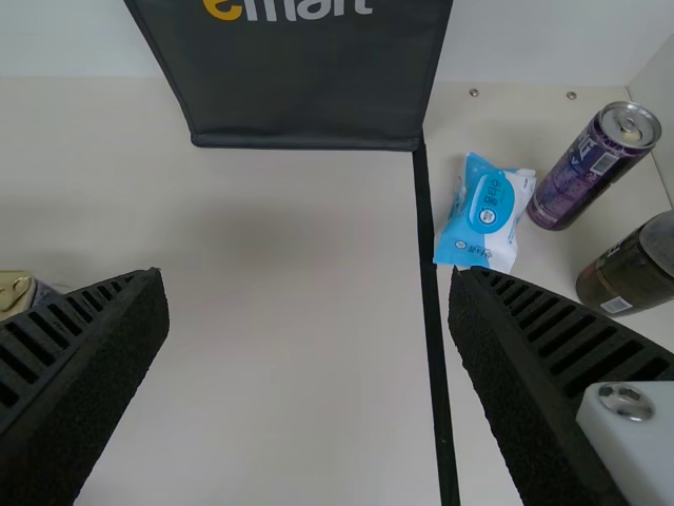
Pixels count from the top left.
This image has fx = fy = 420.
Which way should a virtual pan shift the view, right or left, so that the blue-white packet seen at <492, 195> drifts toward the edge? Left.
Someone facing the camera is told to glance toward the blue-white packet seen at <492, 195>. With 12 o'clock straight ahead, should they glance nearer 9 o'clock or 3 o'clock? 9 o'clock.
